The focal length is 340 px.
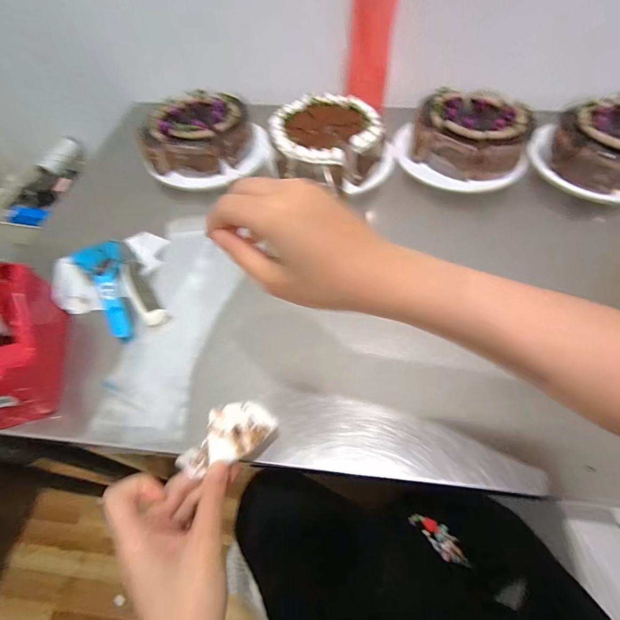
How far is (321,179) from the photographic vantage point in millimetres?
533

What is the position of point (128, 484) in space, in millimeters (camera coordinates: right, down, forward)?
(-131, 126, 248)

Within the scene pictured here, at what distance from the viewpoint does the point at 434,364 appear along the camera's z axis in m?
0.373

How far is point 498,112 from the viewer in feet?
1.814

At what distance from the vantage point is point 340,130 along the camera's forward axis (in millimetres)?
546

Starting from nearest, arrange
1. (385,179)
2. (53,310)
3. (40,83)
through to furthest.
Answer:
(53,310)
(385,179)
(40,83)

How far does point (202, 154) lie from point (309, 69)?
752 mm

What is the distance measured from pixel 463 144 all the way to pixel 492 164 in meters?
0.054

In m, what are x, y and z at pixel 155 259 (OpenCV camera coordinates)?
(-0.213, -0.070, 0.477)

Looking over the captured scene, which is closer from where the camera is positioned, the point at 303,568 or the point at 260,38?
the point at 303,568

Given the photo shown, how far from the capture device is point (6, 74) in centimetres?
84.7

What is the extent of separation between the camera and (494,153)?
50.1 cm

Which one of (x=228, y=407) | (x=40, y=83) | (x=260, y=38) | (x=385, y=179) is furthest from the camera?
(x=260, y=38)

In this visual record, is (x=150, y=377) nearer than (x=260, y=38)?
Yes

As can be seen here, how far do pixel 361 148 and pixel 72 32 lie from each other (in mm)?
933

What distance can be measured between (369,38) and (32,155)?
93.5cm

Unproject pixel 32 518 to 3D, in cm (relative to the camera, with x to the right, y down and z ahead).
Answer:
(-77.0, 57.9, 95.4)

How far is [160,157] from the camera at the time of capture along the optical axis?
0.560 m

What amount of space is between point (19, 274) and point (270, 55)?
3.347 feet

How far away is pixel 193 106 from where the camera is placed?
23.46 inches

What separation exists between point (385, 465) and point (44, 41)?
48.87 inches

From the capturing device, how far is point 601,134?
49.3cm

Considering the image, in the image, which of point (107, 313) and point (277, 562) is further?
point (277, 562)
